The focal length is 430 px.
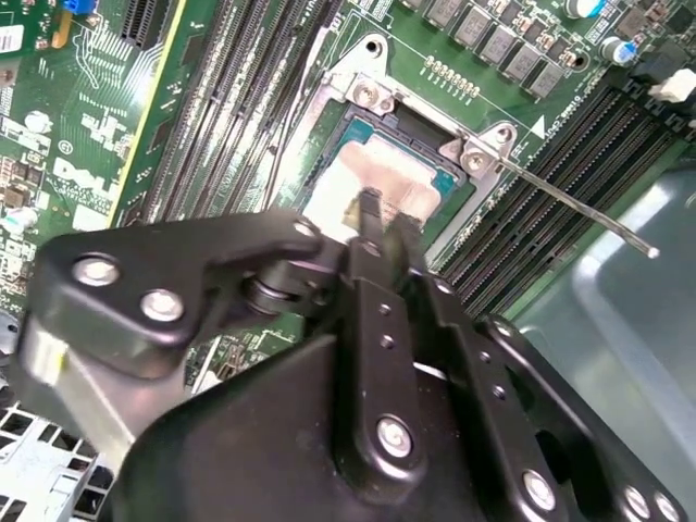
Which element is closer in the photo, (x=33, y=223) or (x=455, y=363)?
(x=455, y=363)

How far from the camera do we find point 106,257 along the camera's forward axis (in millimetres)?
70

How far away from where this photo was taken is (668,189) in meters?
0.164

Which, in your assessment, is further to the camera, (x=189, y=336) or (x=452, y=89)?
(x=452, y=89)

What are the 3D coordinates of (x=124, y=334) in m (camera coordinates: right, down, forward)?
(-0.032, 0.011, 0.062)

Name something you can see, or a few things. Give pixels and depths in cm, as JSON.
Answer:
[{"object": "cpu", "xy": [375, 174], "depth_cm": 15.6}]

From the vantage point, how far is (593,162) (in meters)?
0.161

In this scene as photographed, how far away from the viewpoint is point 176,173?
16.3 cm

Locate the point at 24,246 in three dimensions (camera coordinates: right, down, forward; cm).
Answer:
(-14.0, -0.5, 18.6)

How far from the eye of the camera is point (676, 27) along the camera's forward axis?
0.451 ft

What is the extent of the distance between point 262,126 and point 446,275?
97 mm

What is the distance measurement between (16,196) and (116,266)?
13.9 centimetres

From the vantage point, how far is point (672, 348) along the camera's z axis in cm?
13.7

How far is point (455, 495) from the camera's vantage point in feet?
0.218

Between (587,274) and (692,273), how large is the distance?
0.039m

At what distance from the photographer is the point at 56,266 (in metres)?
0.063

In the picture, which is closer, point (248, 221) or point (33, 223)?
point (248, 221)

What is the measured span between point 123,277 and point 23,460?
226 millimetres
